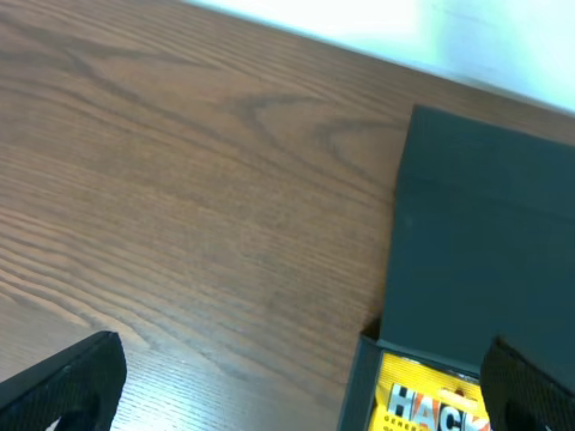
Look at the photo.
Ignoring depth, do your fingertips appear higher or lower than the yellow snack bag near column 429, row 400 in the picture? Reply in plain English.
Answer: In the picture, the fingertips appear higher than the yellow snack bag near column 429, row 400.
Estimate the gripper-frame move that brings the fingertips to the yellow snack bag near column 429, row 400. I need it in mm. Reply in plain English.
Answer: Travel 95 millimetres to the right, 173 millimetres down and 124 millimetres forward.
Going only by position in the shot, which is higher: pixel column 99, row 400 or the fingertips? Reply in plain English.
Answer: The fingertips are higher in the shot.
